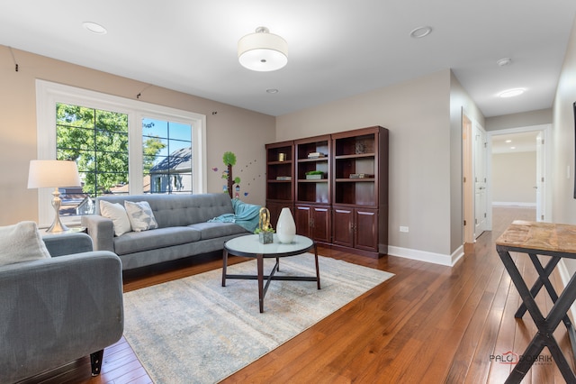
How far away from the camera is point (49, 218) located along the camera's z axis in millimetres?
3123

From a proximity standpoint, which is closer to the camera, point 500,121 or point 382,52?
point 382,52

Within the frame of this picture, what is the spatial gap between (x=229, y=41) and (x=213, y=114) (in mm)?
2082

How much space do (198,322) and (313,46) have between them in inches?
113

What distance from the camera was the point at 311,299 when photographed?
238 centimetres

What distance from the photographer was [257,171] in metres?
5.48

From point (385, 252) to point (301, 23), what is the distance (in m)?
3.21

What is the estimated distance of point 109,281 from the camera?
1437 millimetres

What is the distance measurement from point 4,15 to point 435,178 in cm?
485

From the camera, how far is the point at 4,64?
282 cm

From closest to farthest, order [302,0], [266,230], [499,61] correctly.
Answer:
[302,0], [266,230], [499,61]

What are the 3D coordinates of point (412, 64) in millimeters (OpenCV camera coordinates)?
(1562, -1596, 3291)

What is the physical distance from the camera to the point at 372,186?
4238 millimetres

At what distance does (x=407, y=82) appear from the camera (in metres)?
3.80

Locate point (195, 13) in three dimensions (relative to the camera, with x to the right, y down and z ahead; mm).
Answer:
(-809, -1559, 2303)

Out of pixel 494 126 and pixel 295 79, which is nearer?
pixel 295 79

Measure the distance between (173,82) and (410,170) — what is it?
12.1 feet

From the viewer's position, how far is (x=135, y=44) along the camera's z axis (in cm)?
281

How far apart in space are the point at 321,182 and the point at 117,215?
10.6 feet

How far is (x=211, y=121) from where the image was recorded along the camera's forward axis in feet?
15.3

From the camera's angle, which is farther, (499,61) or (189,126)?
(189,126)

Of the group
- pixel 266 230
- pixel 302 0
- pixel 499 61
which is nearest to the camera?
pixel 302 0

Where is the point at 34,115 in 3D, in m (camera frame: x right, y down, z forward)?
(-2.91, -0.87, 3.01)
